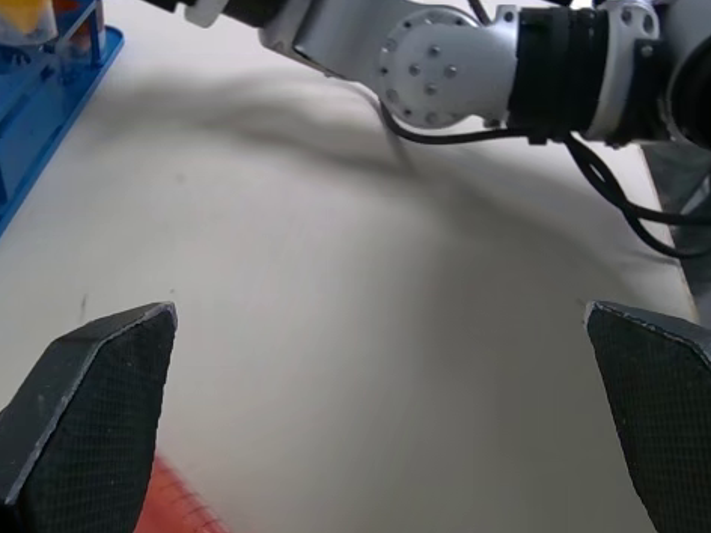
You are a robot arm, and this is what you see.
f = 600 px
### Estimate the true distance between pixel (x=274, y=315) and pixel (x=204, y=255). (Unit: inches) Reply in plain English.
I get 1.7 inches.

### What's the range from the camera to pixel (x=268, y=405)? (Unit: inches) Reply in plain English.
Depth: 7.9 inches.

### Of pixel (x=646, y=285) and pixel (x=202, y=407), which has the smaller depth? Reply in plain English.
It's pixel (x=202, y=407).

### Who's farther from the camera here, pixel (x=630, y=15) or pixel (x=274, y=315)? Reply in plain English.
Pixel (x=630, y=15), it's more distant.

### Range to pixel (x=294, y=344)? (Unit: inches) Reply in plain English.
Roughly 8.8 inches.

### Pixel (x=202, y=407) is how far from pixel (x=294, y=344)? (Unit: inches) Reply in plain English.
About 1.7 inches.

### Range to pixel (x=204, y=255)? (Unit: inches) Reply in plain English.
It's roughly 9.9 inches from the lens.

